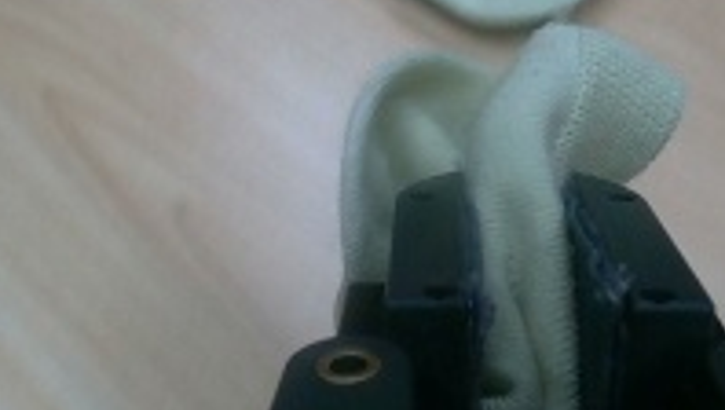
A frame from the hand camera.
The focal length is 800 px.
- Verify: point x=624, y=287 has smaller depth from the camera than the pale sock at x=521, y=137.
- Yes
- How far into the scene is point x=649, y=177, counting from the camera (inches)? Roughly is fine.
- Roughly 8 in.
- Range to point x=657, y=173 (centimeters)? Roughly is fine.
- Looks like 19 cm.
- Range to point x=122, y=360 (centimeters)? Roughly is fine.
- That's 17 cm.
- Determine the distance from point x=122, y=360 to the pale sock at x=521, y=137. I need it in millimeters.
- Straight line: 104 mm.
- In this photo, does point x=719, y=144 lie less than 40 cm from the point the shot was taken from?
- Yes
